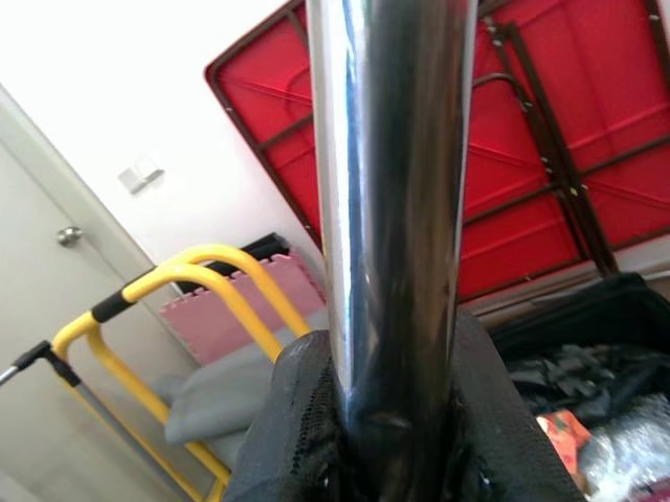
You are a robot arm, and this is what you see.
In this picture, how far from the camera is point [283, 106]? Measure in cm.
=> 102.6 cm
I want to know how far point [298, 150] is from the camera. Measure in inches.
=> 42.1 in
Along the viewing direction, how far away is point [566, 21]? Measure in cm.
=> 84.5 cm
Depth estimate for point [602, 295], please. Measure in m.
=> 0.805 m
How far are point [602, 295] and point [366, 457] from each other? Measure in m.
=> 0.897 m
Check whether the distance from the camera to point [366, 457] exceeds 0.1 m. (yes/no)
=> no
